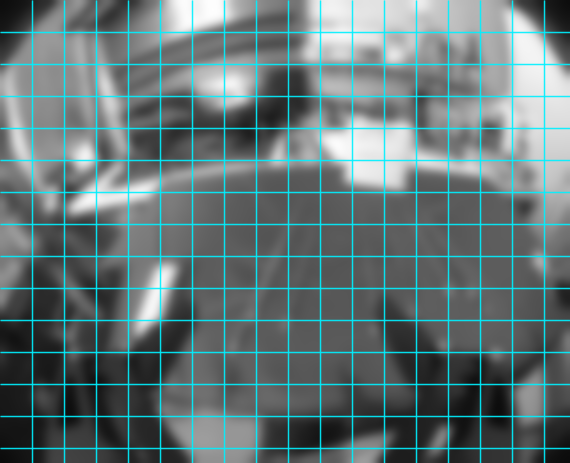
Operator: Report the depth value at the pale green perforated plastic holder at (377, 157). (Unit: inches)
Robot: roughly 15 in
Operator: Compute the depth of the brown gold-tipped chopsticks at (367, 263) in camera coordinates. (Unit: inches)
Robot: roughly 11 in
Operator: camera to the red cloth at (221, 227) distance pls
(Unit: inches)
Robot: roughly 15 in
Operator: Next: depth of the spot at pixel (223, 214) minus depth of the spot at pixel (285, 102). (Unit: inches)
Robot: roughly -15 in
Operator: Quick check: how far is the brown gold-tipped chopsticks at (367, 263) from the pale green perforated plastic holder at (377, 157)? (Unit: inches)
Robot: roughly 9 in
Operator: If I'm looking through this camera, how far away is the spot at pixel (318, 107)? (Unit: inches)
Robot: roughly 29 in
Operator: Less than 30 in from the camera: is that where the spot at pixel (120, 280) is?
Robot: yes
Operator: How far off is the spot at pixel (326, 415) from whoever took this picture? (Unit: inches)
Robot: roughly 6 in
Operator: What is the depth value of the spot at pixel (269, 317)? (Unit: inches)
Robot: roughly 10 in
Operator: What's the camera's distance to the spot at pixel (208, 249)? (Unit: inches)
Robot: roughly 13 in
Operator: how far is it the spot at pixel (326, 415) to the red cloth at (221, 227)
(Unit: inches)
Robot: roughly 13 in
